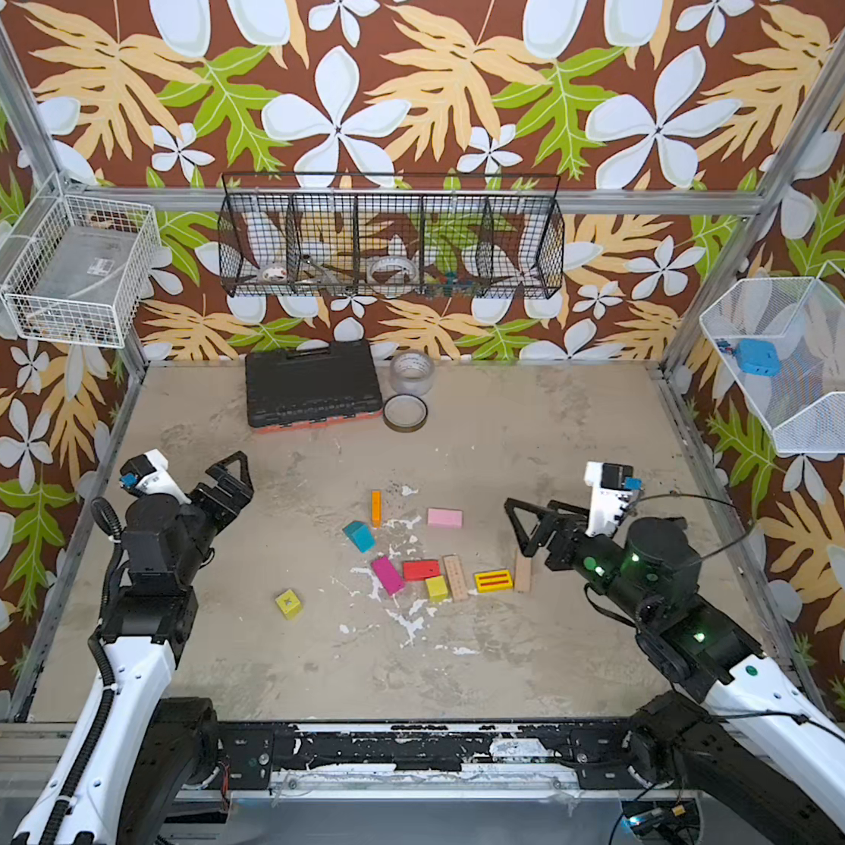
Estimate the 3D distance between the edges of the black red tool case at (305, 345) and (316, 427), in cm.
21.5
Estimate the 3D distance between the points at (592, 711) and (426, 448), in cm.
51.4
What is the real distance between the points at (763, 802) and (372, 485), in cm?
67.5
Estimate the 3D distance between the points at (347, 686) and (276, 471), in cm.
40.4
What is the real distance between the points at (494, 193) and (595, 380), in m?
0.489
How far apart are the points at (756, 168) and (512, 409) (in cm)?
57.4
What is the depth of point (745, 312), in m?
1.026
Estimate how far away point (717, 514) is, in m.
1.026
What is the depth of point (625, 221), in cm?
99.4
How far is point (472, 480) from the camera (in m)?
1.046
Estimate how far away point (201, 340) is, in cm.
121.9
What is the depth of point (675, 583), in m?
0.544
